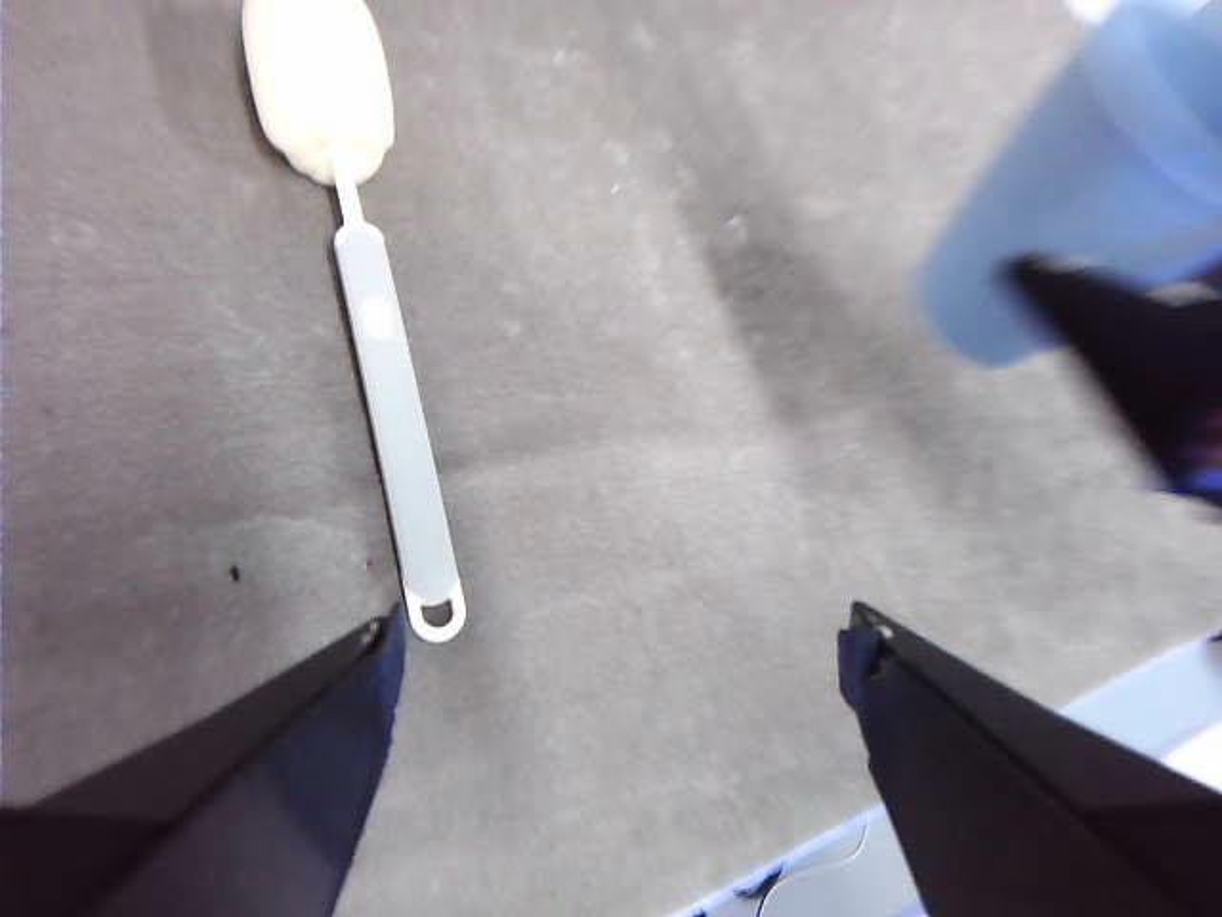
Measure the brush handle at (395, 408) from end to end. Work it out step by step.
Physical size: about 16.7 cm
Endpoints: (359, 223), (442, 640)
Apparent size = sqrt((442 - 359)^2 + (640 - 223)^2) = 425 px
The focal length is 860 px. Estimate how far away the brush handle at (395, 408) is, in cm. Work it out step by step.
Distance = focal length * physical size / apparent size = 860 * 16.7 / 425 = 33.8 cm
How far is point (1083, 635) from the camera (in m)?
0.460
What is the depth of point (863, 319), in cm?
49.7
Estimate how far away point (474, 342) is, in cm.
36.6
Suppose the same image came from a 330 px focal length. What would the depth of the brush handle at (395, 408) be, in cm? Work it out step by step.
Distance = focal length * physical size / apparent size = 330 * 16.7 / 425 = 13.0 cm
